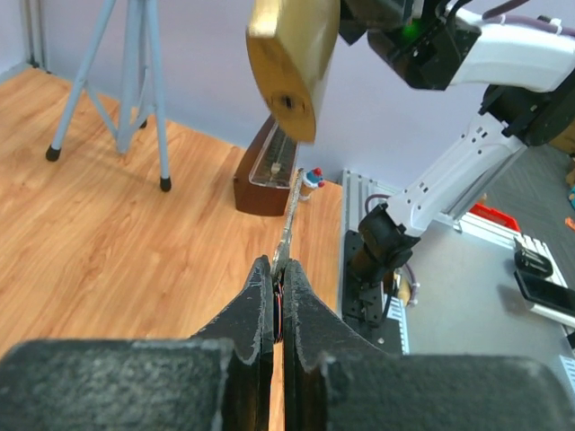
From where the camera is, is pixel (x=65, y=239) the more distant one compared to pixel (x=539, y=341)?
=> No.
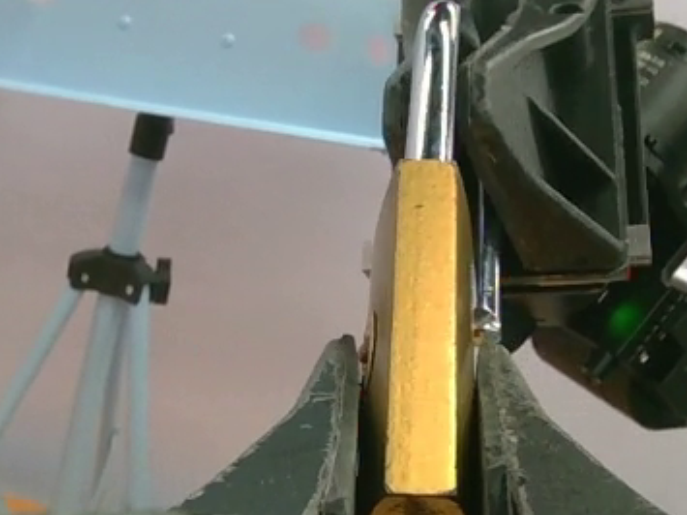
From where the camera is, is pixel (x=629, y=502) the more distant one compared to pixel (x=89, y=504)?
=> No.
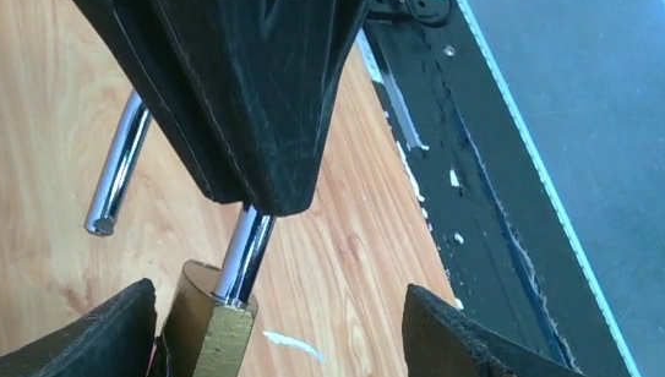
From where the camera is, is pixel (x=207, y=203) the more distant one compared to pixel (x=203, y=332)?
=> Yes.
